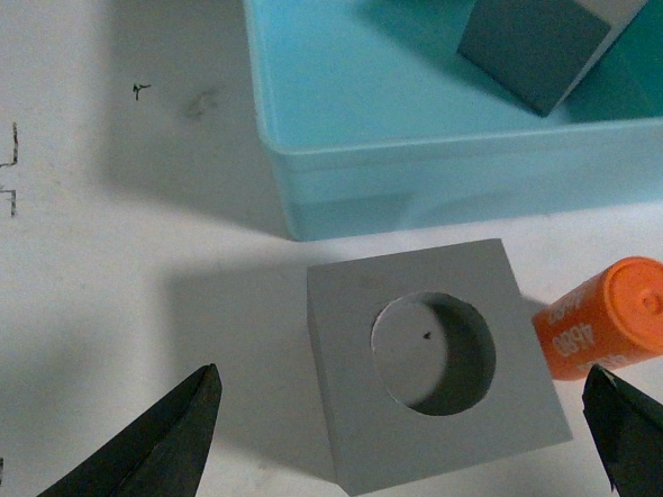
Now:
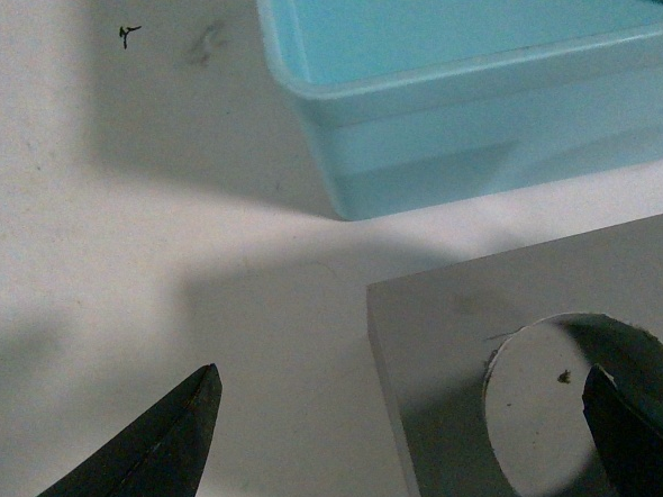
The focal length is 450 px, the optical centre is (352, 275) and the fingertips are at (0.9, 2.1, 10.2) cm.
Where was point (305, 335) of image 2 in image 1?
[260, 320]
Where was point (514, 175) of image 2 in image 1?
[417, 217]
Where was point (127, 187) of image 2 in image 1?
[130, 202]
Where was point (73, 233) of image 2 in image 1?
[83, 233]
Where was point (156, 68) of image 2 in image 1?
[161, 117]
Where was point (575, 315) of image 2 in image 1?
[432, 294]
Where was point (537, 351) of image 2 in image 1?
[410, 317]
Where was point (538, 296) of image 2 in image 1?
[410, 280]
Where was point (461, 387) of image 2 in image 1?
[359, 329]
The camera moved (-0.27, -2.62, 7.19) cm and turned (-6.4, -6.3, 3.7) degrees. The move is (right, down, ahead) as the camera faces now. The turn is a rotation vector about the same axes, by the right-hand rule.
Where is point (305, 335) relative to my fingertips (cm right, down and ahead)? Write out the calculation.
In image 1: (260, 320)
Lens distortion: small
With the camera's turn undone = (260, 320) rotated by (6.4, 6.3, -3.7) degrees = (312, 273)
Disparity in y = 273 - 335 = -62 px
Pixels from centre = 273 - 275 = -2 px
Depth = (focal length × move down - pixels from centre × move ahead) / disparity = (450 × (-2.62) - (-2) × 7.19) / (-62) = (-1179 - (-14.38)) / (-62) = -1164.62 / (-62) = 18.8 cm
Right of the camera = (x - centre x) × depth / focal length = (305 - 352) × 18.8 / 450 = -2.0 cm
Down from the camera = (y - centre y) × depth / focal length = (335 - 275) × 18.8 / 450 = 2.5 cm
From the fingertips = (right, down, depth) - fingertips = (-2.0, 2.5, 18.8) - (0.9, 2.1, 10.2) = (-2.9, 0.4, 8.6) cm
Between the fingers? no
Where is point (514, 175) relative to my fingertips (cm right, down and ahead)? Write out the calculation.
In image 1: (417, 217)
Lens distortion: small
With the camera's turn undone = (417, 217) rotated by (6.4, 6.3, -3.7) degrees = (465, 157)
Disparity in x = 465 - 514 = -49 px
Pixels from centre = 465 - 352 = 113 px
Depth = (focal length × move right - pixels from centre × move ahead) / disparity = (450 × (-0.27) - 113 × 7.19) / (-49) = (-121.5 - 812.47) / (-49) = -933.97 / (-49) = 19.1 cm
Right of the camera = (x - centre x) × depth / focal length = (514 - 352) × 19.1 / 450 = 6.9 cm
Down from the camera = (y - centre y) × depth / focal length = (175 - 275) × 19.1 / 450 = -4.2 cm
From the fingertips = (right, down, depth) - fingertips = (6.9, -4.2, 19.1) - (0.9, 2.1, 10.2) = (6.0, -6.3, 8.9) cm
Between the fingers? no
